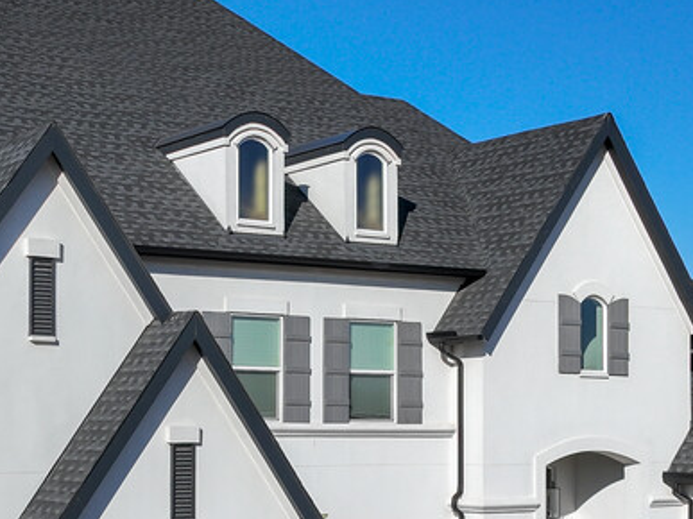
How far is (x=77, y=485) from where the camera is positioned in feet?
53.0

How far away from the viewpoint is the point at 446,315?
2327 centimetres

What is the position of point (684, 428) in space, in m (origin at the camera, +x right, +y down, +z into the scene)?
(6.09, 3.09, 25.44)

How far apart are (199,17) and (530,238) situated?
8.45 meters

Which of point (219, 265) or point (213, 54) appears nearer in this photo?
point (219, 265)

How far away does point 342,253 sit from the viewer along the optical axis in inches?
870

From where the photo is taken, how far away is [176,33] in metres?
26.4

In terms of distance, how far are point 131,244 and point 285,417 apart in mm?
3835

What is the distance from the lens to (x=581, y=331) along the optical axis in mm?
24284

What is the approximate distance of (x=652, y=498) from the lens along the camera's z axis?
970 inches

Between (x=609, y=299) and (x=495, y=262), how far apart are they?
2404mm

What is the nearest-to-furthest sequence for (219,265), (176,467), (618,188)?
1. (176,467)
2. (219,265)
3. (618,188)

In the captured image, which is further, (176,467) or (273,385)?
(273,385)

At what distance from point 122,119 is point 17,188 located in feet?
20.0

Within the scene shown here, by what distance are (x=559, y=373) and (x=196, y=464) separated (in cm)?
860

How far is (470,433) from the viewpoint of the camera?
22.9 meters

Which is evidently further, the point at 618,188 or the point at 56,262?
the point at 618,188

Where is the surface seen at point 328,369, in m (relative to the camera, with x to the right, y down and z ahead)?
(-0.29, 1.77, 21.94)

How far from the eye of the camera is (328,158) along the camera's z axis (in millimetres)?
22827

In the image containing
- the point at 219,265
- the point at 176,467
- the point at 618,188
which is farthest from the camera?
the point at 618,188

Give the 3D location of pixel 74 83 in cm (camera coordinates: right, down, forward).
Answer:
(-465, -302, 2325)

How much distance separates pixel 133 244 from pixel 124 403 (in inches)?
142

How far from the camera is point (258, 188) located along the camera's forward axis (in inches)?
859
